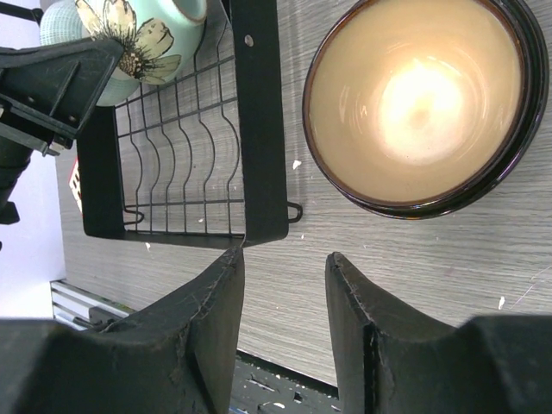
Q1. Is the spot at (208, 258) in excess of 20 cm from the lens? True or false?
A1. True.

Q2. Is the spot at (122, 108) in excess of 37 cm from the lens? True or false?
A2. True.

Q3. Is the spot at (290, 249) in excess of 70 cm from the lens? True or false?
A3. False.

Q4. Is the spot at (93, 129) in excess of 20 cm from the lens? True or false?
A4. True.

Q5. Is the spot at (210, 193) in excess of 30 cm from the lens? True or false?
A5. True.

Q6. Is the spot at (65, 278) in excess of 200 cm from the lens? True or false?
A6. False.

